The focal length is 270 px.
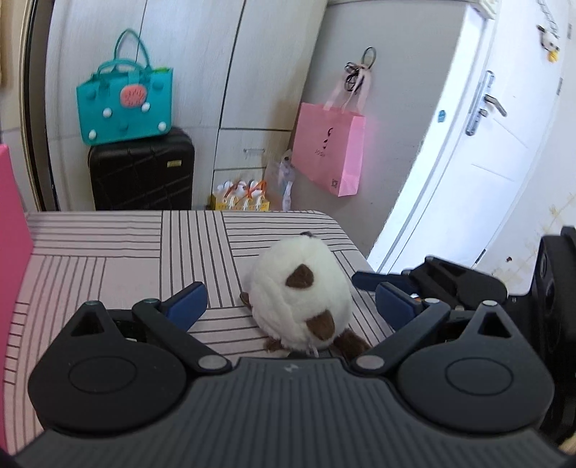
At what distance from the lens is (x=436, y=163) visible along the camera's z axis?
2.199ft

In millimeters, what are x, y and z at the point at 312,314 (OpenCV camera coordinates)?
(14, 57, 158)

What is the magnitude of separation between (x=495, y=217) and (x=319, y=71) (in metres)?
1.079

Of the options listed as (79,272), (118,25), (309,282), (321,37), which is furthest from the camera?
(321,37)

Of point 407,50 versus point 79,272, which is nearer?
point 79,272

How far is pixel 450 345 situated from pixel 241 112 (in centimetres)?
107.4

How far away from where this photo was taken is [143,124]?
0.676 metres

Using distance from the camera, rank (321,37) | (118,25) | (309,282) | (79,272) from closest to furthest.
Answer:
(309,282), (79,272), (118,25), (321,37)

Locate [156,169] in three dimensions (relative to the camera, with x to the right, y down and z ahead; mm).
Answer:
(-408, -159, 738)

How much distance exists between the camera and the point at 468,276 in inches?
6.54

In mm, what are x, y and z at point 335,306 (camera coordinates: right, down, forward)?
(29, 54, 163)

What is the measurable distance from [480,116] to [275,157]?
86.7cm

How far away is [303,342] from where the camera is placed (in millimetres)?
163

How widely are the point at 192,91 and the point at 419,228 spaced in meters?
0.926

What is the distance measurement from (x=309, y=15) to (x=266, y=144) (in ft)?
1.974

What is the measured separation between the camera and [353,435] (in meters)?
0.036

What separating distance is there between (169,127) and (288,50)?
563 mm

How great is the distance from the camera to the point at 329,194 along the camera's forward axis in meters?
0.968

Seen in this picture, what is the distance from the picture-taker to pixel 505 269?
1152 mm

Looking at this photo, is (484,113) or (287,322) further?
(484,113)

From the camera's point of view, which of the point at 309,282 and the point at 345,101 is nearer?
the point at 309,282

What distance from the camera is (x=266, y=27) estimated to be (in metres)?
0.810

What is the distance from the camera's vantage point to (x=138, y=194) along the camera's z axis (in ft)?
2.440
